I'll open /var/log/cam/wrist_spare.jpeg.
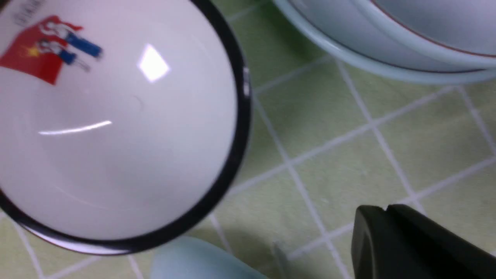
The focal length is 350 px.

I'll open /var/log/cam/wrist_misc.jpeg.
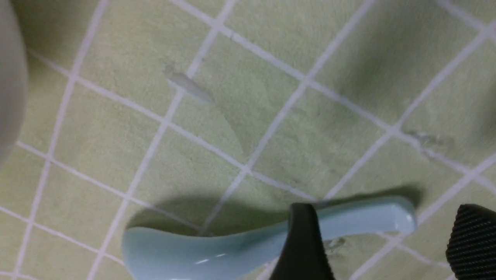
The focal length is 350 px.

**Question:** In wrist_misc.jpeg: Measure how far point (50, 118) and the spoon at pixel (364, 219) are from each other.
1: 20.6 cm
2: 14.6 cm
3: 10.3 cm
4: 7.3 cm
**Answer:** 2

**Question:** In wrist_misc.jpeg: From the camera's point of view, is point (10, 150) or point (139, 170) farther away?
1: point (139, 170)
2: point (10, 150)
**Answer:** 1

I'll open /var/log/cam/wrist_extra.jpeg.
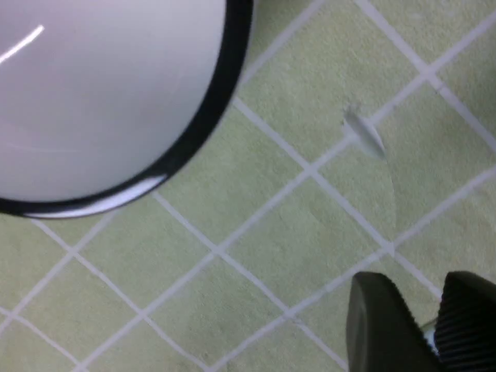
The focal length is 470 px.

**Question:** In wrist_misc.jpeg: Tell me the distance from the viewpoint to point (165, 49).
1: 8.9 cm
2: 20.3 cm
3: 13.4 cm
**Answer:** 3

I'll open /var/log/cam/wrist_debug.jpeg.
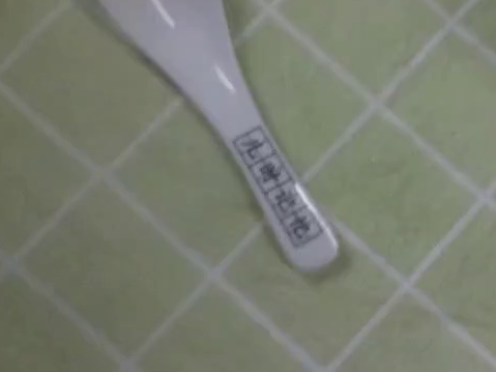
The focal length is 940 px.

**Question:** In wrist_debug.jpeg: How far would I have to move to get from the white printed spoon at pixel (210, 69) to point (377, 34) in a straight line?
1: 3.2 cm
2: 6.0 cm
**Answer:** 2

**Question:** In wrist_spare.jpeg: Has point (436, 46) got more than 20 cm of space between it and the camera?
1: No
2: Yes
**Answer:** 1

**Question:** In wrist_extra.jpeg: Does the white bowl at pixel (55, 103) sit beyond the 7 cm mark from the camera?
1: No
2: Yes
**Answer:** 2

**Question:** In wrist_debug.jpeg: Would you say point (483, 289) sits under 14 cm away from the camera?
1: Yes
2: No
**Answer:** 2

